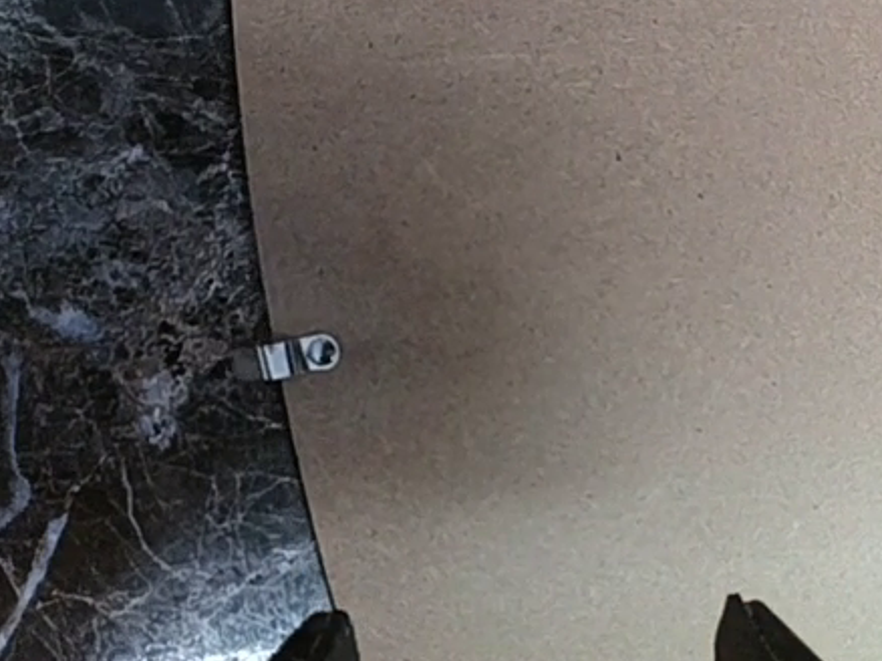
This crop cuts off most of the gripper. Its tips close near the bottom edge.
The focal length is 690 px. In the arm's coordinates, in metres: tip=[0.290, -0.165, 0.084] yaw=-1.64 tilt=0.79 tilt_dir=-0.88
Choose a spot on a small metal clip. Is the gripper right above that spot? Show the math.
Small metal clip: at (282, 359)
Spot straight below the gripper: (361, 537)
Error right in the picture ≈ -0.017 m
Error up in the picture ≈ 0.041 m
Picture right, in the arm's axes = (cos(yaw), sin(yaw)) = (cos(-1.64), sin(-1.64)) = (-0.069, -0.998)
Picture up, in the arm's axes = (-sin(yaw), cos(yaw)) = (0.998, -0.069)
Move = error right × picture right + error up × picture up = -0.017 × (-0.069, -0.998) + 0.041 × (0.998, -0.069) = (0.042, 0.014) m
Goal = tip + move = (0.290, -0.165) + (0.042, 0.014) = (0.332, -0.151) m
Length of the move = √(0.042² + 0.014²) = 0.044 m
Lined up (within 0.02 m)? 0.044 ≥ 0.02, so no
